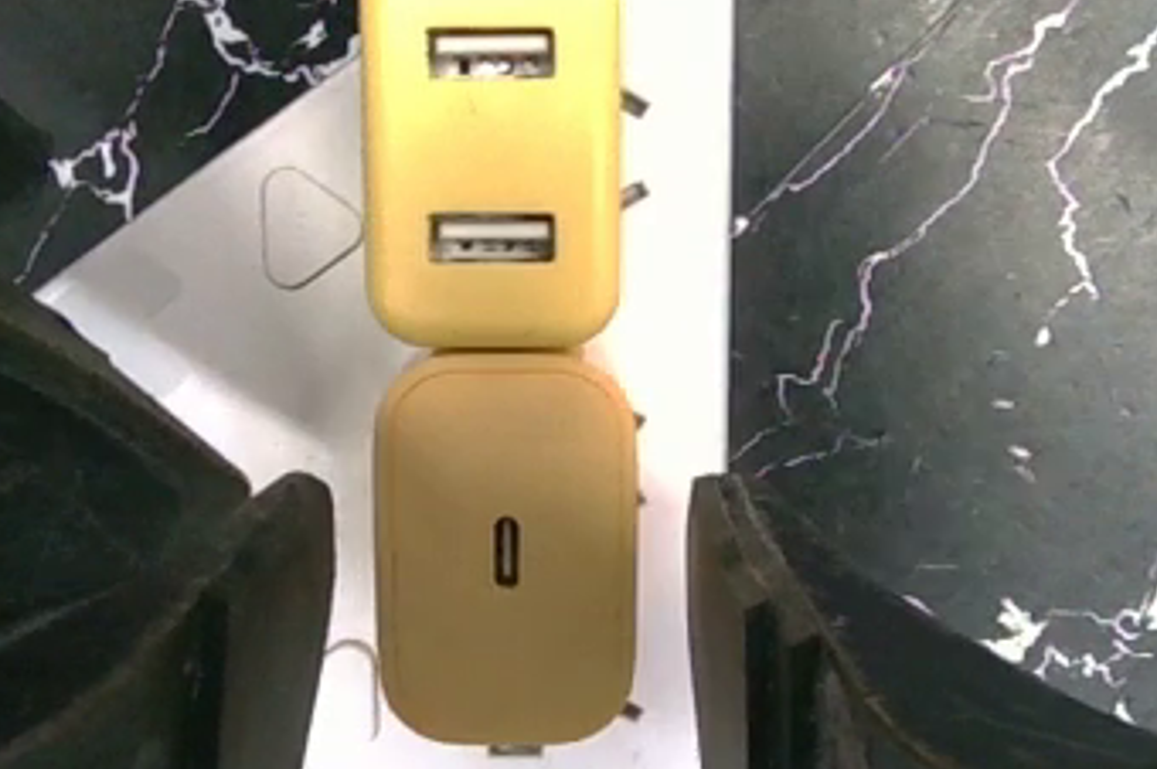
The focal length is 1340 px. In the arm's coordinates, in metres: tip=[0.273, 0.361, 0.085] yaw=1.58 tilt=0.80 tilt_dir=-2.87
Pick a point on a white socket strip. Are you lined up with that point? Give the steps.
White socket strip: at (226, 301)
Spot straight below the gripper: (508, 496)
Offset right in the picture: about -0.046 m
Offset up in the picture: about 0.018 m
Picture right, in the arm's axes = (cos(yaw), sin(yaw)) = (cos(1.58), sin(1.58)) = (-0.009, 1.000)
Picture up, in the arm's axes = (-sin(yaw), cos(yaw)) = (-1.000, -0.009)
Move = offset right * picture right + offset up * picture up = -0.046 * (-0.009, 1.000) + 0.018 * (-1.000, -0.009) = (-0.018, -0.046) m
Target = tip + move = (0.273, 0.361) + (-0.018, -0.046) = (0.255, 0.315) m
Length of the move = sqrt((-0.018)^2 + (-0.046)^2) = 0.049 m
Lined up (within 0.02 m)? 0.049 >= 0.02, so no
